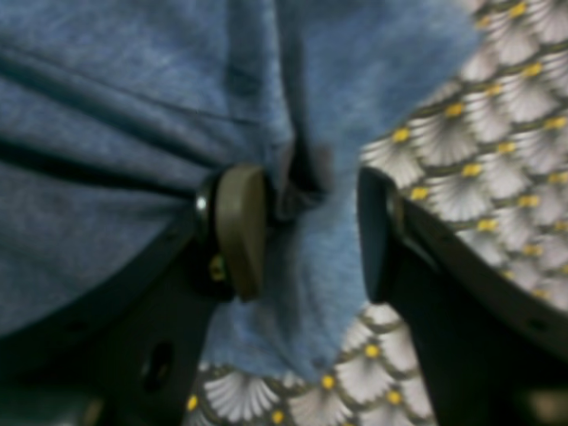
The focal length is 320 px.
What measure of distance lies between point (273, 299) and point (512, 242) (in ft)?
0.430

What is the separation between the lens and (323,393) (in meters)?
0.150

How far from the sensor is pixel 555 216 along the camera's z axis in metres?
0.164

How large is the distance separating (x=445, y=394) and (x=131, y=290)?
0.233 feet

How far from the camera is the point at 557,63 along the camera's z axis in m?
0.152

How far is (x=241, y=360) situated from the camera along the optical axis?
0.439ft

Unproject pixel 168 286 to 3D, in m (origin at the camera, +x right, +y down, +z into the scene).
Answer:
(-0.025, 0.016, 0.072)

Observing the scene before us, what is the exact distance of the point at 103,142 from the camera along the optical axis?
10.5 centimetres

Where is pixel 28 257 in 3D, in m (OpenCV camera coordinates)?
(-0.080, 0.014, 0.107)

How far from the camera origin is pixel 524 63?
0.487 feet

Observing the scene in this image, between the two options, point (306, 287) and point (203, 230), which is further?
point (306, 287)

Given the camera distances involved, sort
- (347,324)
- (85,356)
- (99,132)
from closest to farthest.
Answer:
(85,356)
(99,132)
(347,324)

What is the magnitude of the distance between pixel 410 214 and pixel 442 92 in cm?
9.0

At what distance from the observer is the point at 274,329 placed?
124 millimetres

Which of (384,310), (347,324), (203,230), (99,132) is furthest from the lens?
(384,310)

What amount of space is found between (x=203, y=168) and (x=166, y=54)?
0.037 metres

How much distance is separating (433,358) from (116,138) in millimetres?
110

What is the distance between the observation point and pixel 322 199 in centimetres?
12.0

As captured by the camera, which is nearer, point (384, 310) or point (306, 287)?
point (306, 287)

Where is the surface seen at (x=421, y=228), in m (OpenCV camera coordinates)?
(0.034, 0.004, 0.078)

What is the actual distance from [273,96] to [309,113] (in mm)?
13

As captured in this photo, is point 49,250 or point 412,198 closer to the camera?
point 49,250

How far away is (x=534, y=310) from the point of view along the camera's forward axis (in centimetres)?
5.3
